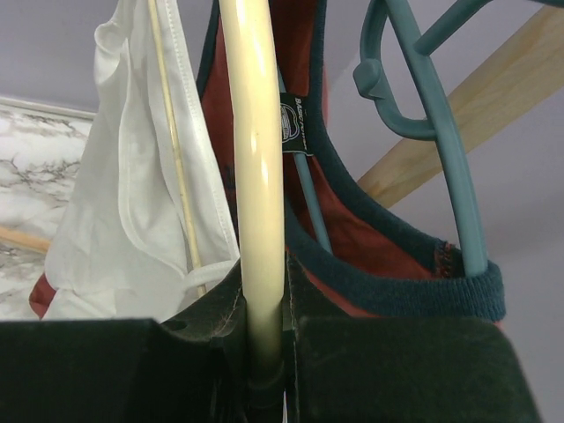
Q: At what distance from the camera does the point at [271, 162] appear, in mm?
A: 88 millimetres
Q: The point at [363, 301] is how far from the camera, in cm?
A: 14.6 centimetres
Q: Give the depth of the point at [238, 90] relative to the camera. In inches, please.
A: 3.3 inches
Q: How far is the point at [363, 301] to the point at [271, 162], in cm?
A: 8.5 centimetres
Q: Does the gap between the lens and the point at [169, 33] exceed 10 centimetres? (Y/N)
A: Y
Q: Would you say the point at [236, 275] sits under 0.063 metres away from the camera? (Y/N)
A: N
